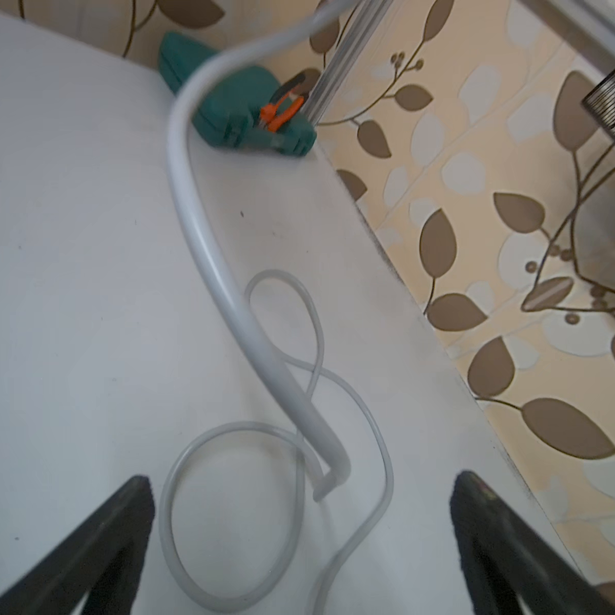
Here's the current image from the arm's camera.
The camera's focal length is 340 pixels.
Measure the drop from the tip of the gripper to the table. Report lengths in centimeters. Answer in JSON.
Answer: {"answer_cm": 19.5}
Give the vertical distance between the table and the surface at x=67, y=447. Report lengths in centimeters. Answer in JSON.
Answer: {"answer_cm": 0.0}
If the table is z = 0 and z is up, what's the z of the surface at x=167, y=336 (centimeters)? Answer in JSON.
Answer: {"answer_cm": 0.0}
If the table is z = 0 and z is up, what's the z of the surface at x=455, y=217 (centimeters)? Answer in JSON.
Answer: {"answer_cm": 13.1}
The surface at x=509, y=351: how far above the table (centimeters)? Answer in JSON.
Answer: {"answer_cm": 7.6}
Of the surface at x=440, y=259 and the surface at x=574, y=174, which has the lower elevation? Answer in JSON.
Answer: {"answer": "surface at x=440, y=259"}
